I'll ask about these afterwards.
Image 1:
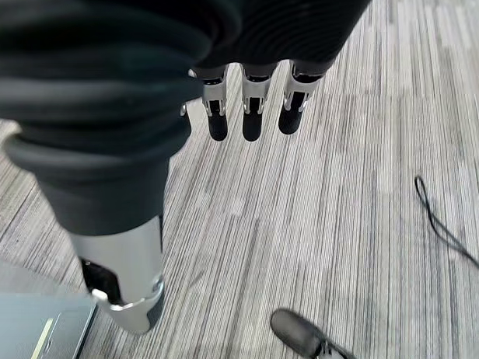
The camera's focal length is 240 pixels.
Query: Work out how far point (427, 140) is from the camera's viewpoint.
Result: 731 millimetres.
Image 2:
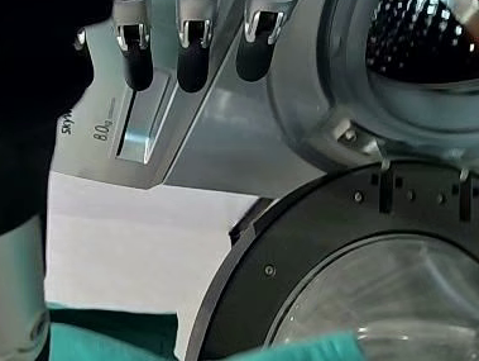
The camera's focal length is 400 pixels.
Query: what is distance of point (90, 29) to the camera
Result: 251 millimetres.
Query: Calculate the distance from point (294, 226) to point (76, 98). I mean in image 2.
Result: 314 millimetres.
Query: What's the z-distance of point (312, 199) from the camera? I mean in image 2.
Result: 373 millimetres.
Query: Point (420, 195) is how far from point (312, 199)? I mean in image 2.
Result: 116 millimetres.
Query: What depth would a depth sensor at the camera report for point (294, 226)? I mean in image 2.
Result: 366 millimetres.
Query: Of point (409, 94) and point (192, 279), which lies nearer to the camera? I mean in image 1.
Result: Point (192, 279).
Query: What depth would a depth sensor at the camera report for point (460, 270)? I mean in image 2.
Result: 435 millimetres.
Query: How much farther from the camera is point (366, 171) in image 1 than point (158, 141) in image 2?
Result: 365 millimetres.
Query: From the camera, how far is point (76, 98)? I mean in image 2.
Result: 66 millimetres.
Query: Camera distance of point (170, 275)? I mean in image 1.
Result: 619 millimetres.
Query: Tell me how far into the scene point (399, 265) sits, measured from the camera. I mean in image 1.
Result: 593 millimetres.
